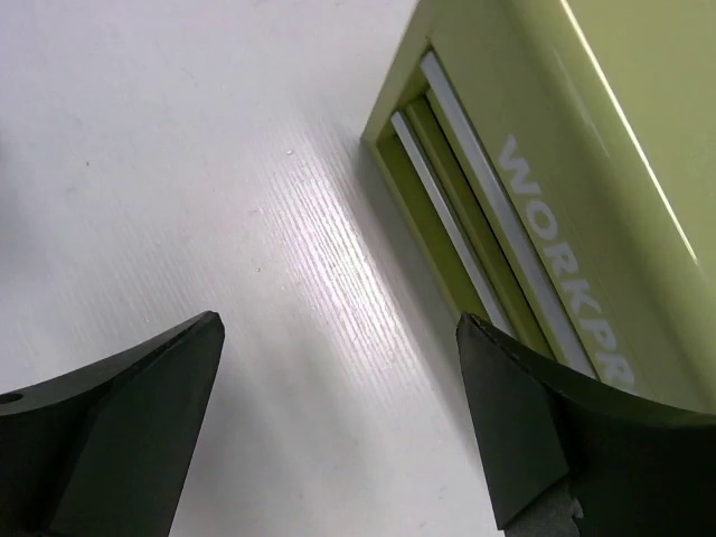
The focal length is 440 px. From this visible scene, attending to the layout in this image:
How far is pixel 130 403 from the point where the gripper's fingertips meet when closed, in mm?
72

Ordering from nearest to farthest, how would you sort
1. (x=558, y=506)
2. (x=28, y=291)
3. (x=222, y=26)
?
(x=558, y=506)
(x=28, y=291)
(x=222, y=26)

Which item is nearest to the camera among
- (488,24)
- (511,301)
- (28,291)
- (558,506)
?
(558,506)

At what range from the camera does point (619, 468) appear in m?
0.061

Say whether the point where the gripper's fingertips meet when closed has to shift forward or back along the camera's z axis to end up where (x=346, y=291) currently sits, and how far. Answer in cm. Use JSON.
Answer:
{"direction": "forward", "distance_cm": 17.2}

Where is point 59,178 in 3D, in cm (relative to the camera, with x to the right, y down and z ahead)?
(-20.6, -6.7, 29.8)

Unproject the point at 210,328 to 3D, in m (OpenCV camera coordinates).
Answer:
(-0.047, 0.017, 0.140)

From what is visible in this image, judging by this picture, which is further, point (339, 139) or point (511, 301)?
point (339, 139)

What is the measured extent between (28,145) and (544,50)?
0.327 m

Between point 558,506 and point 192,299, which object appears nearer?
point 558,506

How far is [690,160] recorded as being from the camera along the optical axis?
5.33 inches

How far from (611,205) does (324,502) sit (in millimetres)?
268

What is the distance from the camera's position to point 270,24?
0.329 m

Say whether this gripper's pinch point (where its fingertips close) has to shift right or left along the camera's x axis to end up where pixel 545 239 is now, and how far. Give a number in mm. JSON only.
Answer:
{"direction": "right", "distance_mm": 83}

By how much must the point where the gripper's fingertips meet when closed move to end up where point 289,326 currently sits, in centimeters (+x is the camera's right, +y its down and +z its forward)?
(-4.3, 2.0, 16.3)

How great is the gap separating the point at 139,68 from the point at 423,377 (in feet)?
1.000

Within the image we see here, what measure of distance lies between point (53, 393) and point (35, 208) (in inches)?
10.96

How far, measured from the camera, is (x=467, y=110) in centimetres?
18.7

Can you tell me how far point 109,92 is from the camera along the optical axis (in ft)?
1.010

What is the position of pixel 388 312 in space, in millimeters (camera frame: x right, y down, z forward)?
(22, 28, 324)

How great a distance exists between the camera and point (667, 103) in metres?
0.135

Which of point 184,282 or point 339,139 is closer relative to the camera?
point 184,282

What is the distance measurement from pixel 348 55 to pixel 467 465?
12.75 inches

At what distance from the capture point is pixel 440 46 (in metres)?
0.183

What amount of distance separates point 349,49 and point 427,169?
0.477 ft

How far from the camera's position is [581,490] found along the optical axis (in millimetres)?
71

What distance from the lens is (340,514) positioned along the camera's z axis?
1.008 feet
